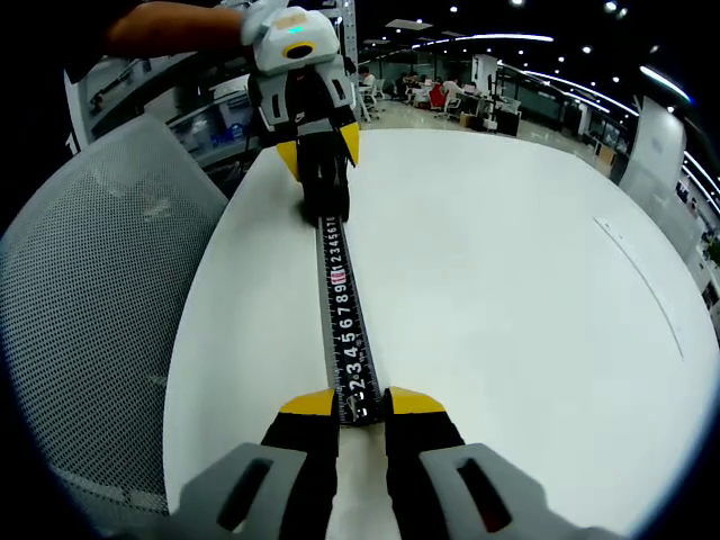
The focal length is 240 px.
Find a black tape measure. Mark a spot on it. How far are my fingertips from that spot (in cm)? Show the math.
Where the fingertips would meet: at (372, 386), depth ≈ 12.5 cm
Black tape measure: at (358, 390), depth ≈ 11.9 cm
Ahead = object depth − fingertip depth = 11.9 − 12.5 = -0.6 cm
Right of the fingertips ≈ -0.8 cm
Down from the fingertips ≈ 0.0 cm
Total distance = √(ahead² + right² + down²) = √((-0.6)² + (-0.8)² + 0.0²) = 1.0 cm
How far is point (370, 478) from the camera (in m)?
0.09
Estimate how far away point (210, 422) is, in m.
0.11
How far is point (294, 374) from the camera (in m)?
0.14
